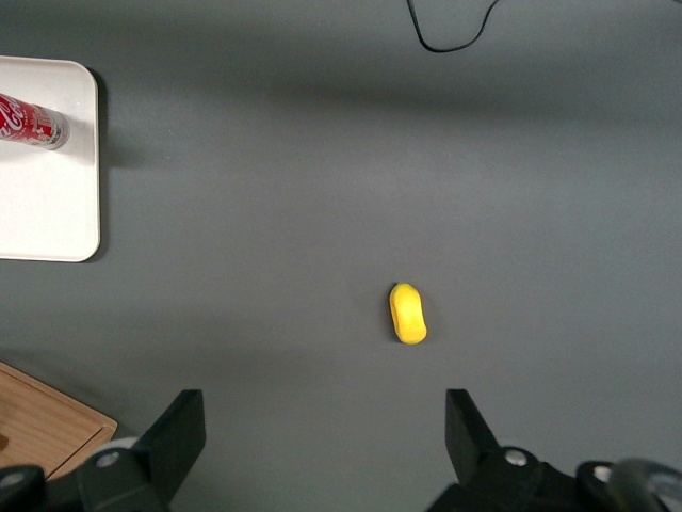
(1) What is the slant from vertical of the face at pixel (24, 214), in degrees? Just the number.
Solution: 90
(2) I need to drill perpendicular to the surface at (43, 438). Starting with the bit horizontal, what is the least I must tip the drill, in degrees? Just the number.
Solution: 0
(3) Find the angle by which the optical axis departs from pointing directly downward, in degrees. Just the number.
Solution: 7
